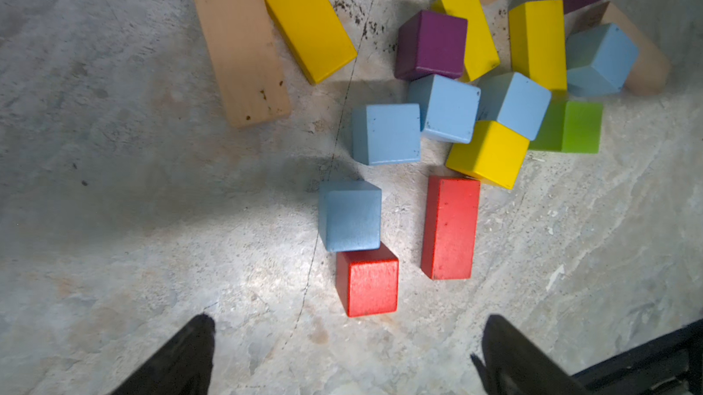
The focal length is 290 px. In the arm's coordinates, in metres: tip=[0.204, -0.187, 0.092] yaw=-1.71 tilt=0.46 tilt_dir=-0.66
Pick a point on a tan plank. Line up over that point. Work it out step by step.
Tan plank: at (235, 20)
Spot straight below the gripper: (314, 237)
Gap right in the image ≈ -0.037 m
Gap up in the image ≈ 0.106 m
Image right, in the arm's axes = (cos(yaw), sin(yaw)) = (cos(-1.71), sin(-1.71)) = (-0.139, -0.990)
Image up, in the arm's axes = (-sin(yaw), cos(yaw)) = (0.990, -0.139)
Move = gap right * image right + gap up * image up = -0.037 * (-0.139, -0.990) + 0.106 * (0.990, -0.139) = (0.110, 0.022) m
Target = tip + move = (0.204, -0.187) + (0.110, 0.022) = (0.314, -0.165) m
Length of the move = sqrt(0.110^2 + 0.022^2) = 0.112 m
Already lined up (within 0.02 m)? 0.112 >= 0.02, so no
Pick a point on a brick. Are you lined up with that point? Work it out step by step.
Brick: at (452, 193)
Spot straight below the gripper: (314, 237)
Gap right in the image ≈ 0.085 m
Gap up in the image ≈ 0.023 m
Image right, in the arm's axes = (cos(yaw), sin(yaw)) = (cos(-1.71), sin(-1.71)) = (-0.139, -0.990)
Image up, in the arm's axes = (-sin(yaw), cos(yaw)) = (0.990, -0.139)
Move = gap right * image right + gap up * image up = 0.085 * (-0.139, -0.990) + 0.023 * (0.990, -0.139) = (0.011, -0.087) m
Target = tip + move = (0.204, -0.187) + (0.011, -0.087) = (0.215, -0.274) m
Length of the move = sqrt(0.011^2 + (-0.087)^2) = 0.088 m
Lined up (within 0.02 m)? 0.088 >= 0.02, so no
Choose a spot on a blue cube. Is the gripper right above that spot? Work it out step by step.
Blue cube: at (513, 97)
Spot straight below the gripper: (314, 237)
Gap right in the image ≈ 0.112 m
Gap up in the image ≈ 0.077 m
Image right, in the arm's axes = (cos(yaw), sin(yaw)) = (cos(-1.71), sin(-1.71)) = (-0.139, -0.990)
Image up, in the arm's axes = (-sin(yaw), cos(yaw)) = (0.990, -0.139)
Move = gap right * image right + gap up * image up = 0.112 * (-0.139, -0.990) + 0.077 * (0.990, -0.139) = (0.061, -0.122) m
Target = tip + move = (0.204, -0.187) + (0.061, -0.122) = (0.265, -0.309) m
Length of the move = sqrt(0.061^2 + (-0.122)^2) = 0.136 m
Lined up (within 0.02 m)? 0.136 >= 0.02, so no
